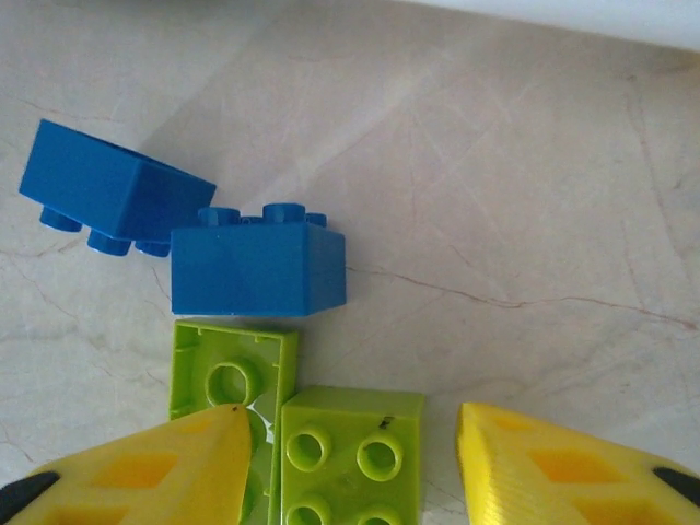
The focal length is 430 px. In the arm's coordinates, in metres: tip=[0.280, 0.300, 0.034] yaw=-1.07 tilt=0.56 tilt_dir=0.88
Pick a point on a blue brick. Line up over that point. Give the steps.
Blue brick: at (93, 183)
Going straight down, the gripper lands at: (352, 424)
Gap right in the picture ~ -0.057 m
Gap up in the picture ~ 0.054 m
Picture right, in the arm's axes = (cos(yaw), sin(yaw)) = (cos(-1.07), sin(-1.07)) = (0.480, -0.877)
Picture up, in the arm's axes = (-sin(yaw), cos(yaw)) = (0.877, 0.480)
Move = gap right * picture right + gap up * picture up = -0.057 * (0.480, -0.877) + 0.054 * (0.877, 0.480) = (0.020, 0.076) m
New position = tip + move = (0.280, 0.300) + (0.020, 0.076) = (0.300, 0.376) m
Distance to move = sqrt(0.020**2 + 0.076**2) = 0.079 m
Already lined up (within 0.02 m)? 0.079 >= 0.02, so no
